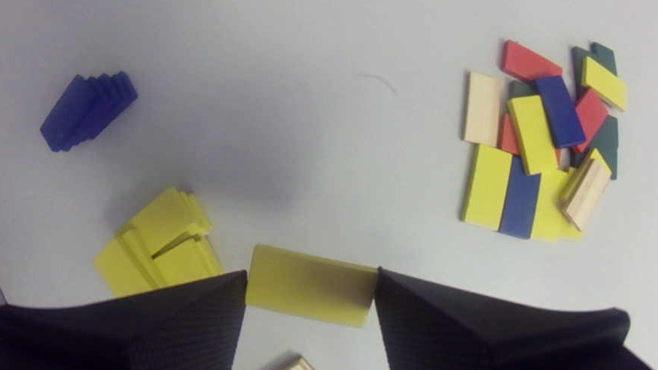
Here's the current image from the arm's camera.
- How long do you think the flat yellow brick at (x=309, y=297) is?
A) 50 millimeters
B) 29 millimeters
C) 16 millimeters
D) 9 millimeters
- A)
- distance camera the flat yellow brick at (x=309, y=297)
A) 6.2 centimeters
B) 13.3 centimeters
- B)
